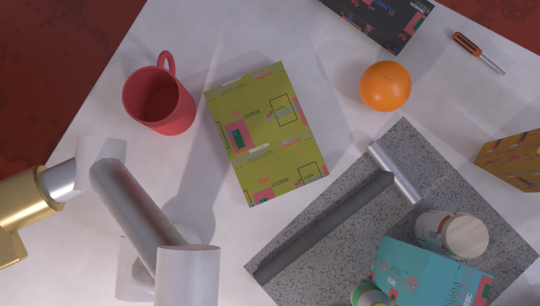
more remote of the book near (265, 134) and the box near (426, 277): book
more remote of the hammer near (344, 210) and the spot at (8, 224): hammer near (344, 210)
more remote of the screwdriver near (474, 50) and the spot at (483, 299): screwdriver near (474, 50)
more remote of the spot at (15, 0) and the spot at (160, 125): spot at (15, 0)
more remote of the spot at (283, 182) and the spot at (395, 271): spot at (283, 182)
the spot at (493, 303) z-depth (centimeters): 68
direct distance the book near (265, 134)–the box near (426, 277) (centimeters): 32
